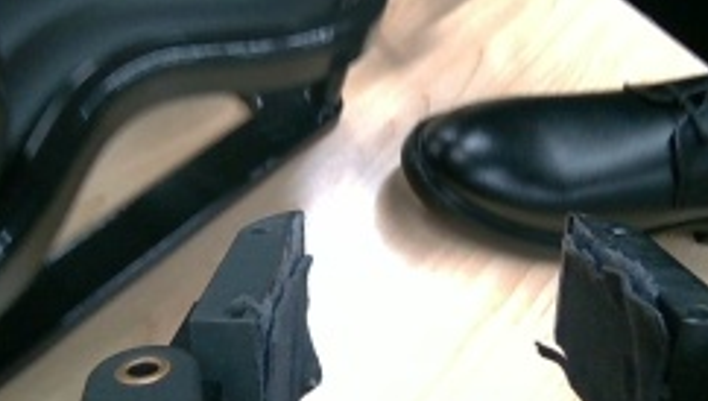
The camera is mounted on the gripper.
the black shoe @ (557, 159) z distance from camera (millimeters): 316
the surface at (598, 314) distance from viewpoint (millimeters): 91
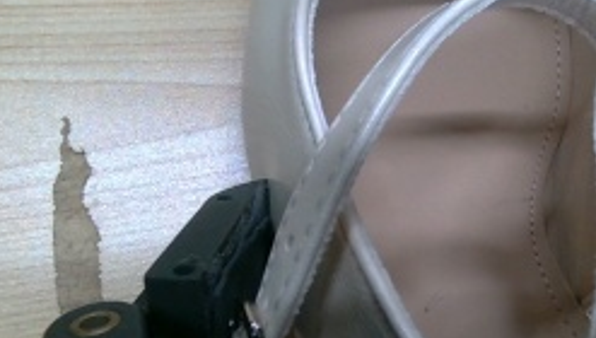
the shoe @ (469, 165) z distance from camera (millimeters): 108
the surface at (237, 105) distance from viewpoint (millimeters): 126
